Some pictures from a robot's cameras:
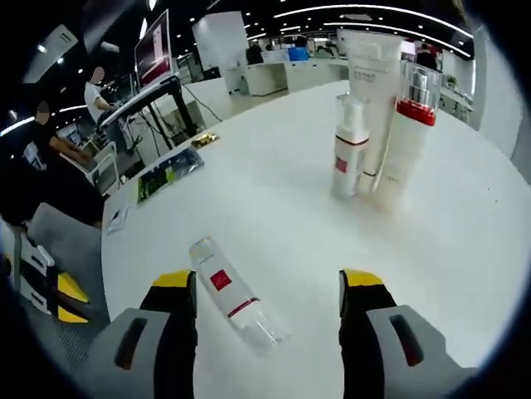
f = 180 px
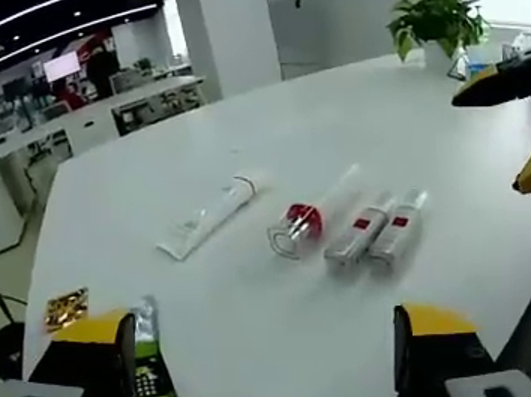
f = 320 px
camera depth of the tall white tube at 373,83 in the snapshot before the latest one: 0.113 m.
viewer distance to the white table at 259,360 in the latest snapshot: 0.232 m.
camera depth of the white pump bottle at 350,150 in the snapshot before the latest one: 0.150 m.
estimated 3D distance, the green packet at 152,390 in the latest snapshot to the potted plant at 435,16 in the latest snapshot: 1.230 m.
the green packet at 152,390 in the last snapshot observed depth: 0.213 m.
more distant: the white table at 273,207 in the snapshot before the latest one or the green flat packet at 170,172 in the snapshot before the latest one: The green flat packet.
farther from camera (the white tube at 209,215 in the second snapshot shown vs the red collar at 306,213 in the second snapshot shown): The white tube.
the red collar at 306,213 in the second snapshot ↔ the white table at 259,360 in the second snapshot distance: 0.166 m.
